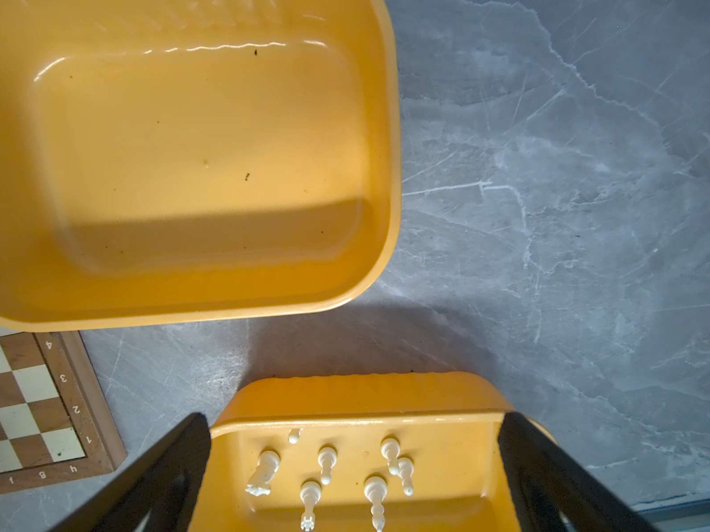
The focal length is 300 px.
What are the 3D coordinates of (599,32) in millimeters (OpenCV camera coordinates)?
(162, -145, 194)

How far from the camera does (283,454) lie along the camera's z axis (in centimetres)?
25.5

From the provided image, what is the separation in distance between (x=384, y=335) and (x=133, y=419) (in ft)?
0.713

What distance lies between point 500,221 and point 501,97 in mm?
79

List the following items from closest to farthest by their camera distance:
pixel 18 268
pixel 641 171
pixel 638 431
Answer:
1. pixel 18 268
2. pixel 641 171
3. pixel 638 431

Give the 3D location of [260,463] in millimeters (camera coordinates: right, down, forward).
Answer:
(-77, 150, 247)

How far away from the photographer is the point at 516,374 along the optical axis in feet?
0.812

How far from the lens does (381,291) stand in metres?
0.229

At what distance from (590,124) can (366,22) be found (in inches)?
6.76

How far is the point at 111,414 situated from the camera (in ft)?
0.811

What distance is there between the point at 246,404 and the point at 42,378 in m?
0.160

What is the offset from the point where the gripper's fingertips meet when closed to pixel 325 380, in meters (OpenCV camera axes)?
(-0.022, 0.033, 0.134)

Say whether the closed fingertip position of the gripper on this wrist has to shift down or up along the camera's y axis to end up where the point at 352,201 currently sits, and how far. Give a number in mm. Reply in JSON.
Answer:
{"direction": "up", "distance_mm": 91}

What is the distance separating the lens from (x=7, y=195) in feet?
0.593

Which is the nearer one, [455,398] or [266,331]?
[455,398]

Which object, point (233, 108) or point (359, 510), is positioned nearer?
point (233, 108)

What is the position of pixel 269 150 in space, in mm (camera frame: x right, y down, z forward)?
(-59, -74, 202)

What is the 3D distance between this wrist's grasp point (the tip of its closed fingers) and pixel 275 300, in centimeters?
8.7

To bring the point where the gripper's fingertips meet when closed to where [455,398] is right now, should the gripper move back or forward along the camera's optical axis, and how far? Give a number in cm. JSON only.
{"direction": "forward", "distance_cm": 10.7}

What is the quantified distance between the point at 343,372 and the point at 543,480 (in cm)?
18.0

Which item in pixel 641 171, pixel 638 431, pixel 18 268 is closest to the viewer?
pixel 18 268

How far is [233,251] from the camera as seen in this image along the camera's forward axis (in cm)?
21.6

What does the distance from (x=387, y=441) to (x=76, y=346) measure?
0.250 metres

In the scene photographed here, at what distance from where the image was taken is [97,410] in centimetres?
23.5

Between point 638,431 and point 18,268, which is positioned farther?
point 638,431

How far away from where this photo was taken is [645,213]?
8.69 inches

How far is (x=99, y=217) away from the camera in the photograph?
0.685ft
